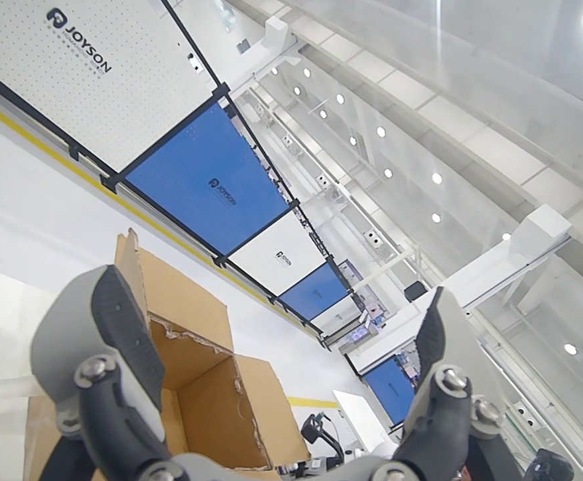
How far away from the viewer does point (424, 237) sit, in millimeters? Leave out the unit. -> 8026
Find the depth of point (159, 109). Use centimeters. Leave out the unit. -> 231.0
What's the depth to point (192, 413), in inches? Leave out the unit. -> 23.6
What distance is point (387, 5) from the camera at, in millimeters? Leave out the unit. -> 6924
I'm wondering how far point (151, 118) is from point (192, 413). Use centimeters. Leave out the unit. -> 227.0
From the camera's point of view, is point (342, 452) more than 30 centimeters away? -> yes
